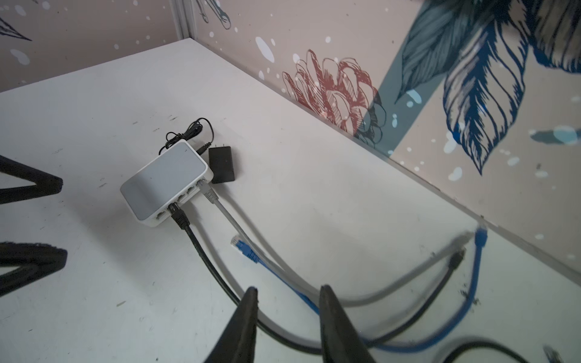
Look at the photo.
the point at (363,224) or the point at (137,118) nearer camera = The point at (363,224)
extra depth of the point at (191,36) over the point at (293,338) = 370 mm
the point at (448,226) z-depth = 342 mm
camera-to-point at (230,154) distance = 322 mm
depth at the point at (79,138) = 325 mm
